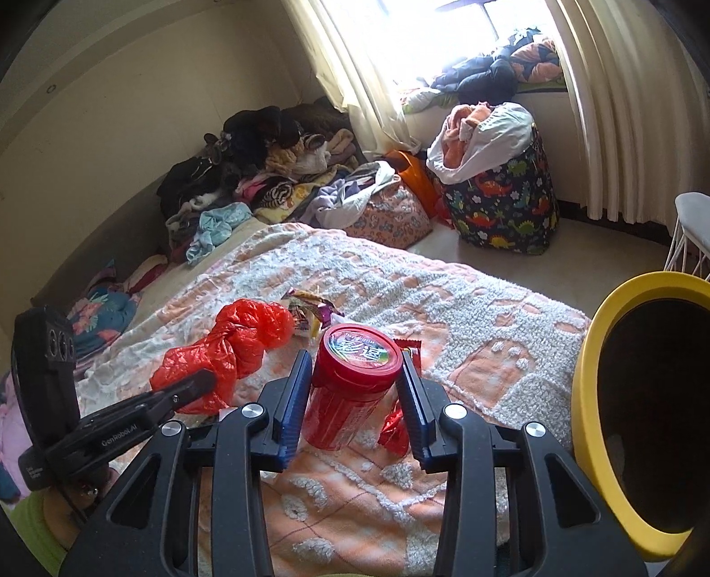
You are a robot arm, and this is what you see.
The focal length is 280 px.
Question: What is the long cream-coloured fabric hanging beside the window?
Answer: A curtain

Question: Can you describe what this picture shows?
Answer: A two-jawed gripper holds a red container over a bed with a fluffy blanket, in a sunlit room with piles of clothes and a yellow-rimmed bin.

Question: Pixel (525, 91) and the red can at pixel (351, 387): distance, in centimetres? Roughly is fine.
Answer: 138 centimetres

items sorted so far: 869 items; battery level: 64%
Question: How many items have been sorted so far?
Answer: 869 items

Question: If you measured straight from pixel (164, 271) to the bed at pixel (490, 319) with a ruler, what would you get, in centimetres? Roughly is fine.
Answer: 180 centimetres

Question: What's the z-distance of the red can at pixel (351, 387) from the camera, in centimetres? Roughly is fine.
Answer: 10 centimetres

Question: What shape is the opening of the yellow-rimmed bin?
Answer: Round

Question: How far does the camera sit from pixel (572, 331), in centimetres? Roughly is fine.
Answer: 20 centimetres

